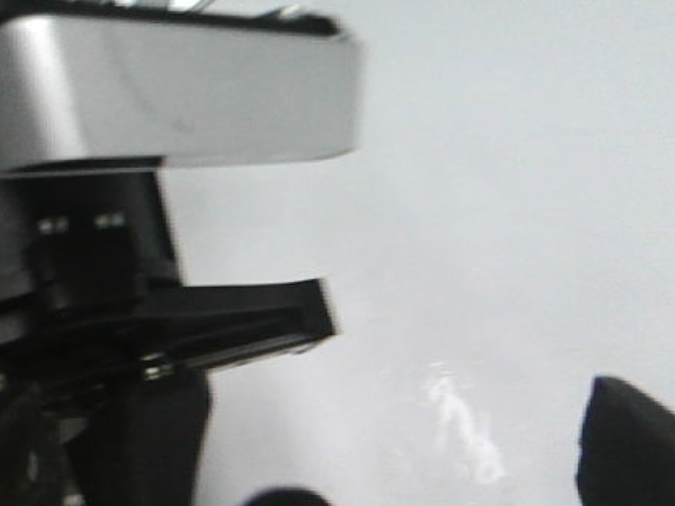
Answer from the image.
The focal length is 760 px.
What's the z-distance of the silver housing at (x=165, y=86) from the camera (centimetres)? The camera is 12.4 centimetres from the silver housing at (x=165, y=86).
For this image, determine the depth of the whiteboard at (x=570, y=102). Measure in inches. Estimated at 17.2 inches.
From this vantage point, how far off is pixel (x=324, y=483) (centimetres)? Around 40.2 centimetres.
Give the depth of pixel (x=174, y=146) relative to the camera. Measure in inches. About 4.9 inches from the camera.
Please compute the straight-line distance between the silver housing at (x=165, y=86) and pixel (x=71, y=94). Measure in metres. Estimated: 0.015 metres.
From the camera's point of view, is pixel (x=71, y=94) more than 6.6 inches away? No.
